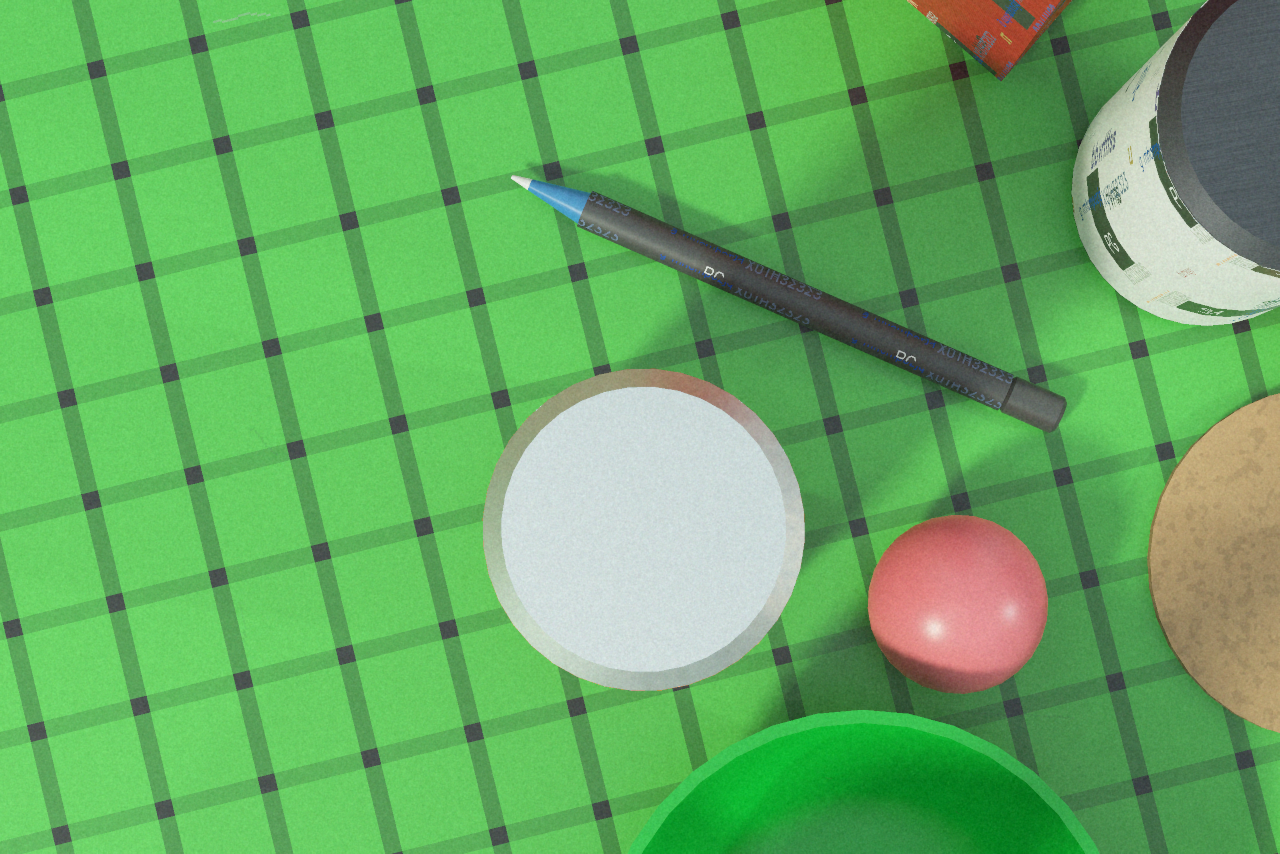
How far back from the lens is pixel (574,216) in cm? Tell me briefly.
The depth is 67.5 cm.
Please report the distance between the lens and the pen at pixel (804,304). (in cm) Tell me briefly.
Looks like 67.2 cm.
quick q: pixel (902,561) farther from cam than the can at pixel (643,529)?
yes
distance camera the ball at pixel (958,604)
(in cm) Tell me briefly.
It's about 63.5 cm away.
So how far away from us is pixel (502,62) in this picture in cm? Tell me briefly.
Pixel (502,62) sits about 68.5 cm away.
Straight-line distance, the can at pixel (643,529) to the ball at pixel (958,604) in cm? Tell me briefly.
About 10.9 cm, straight-line.
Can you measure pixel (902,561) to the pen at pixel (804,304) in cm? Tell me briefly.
~7.1 cm
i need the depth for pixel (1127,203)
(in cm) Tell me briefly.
Approximately 61.2 cm.
